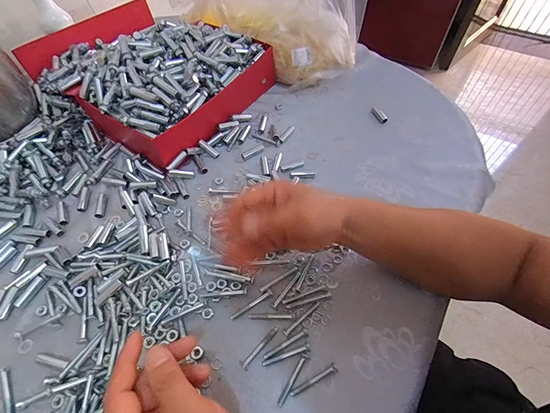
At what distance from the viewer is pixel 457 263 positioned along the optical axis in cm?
33.1

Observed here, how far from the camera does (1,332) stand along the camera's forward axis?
0.35 m

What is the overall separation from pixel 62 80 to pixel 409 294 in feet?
2.15

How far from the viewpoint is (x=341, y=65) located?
0.58m

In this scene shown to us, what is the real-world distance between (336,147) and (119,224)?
36.5 cm

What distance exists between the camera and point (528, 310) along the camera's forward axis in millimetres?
324

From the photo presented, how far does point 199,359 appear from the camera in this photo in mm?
328

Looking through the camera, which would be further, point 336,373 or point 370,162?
point 370,162

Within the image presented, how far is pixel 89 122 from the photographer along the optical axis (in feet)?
1.66

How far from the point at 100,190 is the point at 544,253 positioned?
583 mm

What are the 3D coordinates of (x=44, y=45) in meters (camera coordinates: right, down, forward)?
(-0.498, -0.348, 0.636)

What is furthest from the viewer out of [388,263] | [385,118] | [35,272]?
[385,118]

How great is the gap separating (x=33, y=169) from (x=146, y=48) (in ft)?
0.87

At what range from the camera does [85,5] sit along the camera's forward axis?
66.2cm

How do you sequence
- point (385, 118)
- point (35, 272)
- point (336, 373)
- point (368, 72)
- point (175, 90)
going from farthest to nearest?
point (368, 72), point (385, 118), point (175, 90), point (35, 272), point (336, 373)

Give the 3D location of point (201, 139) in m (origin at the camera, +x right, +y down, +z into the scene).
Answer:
(-0.123, -0.112, 0.495)

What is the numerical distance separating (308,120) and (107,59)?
34.7 cm

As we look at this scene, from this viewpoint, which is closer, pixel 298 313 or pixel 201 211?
pixel 298 313

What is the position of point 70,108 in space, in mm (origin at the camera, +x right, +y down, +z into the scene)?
(-358, -172, 514)

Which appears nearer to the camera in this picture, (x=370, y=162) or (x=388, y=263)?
(x=388, y=263)

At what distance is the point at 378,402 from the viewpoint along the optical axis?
30.4 cm

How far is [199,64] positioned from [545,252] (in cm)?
53.2

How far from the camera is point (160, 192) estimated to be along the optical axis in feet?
1.49
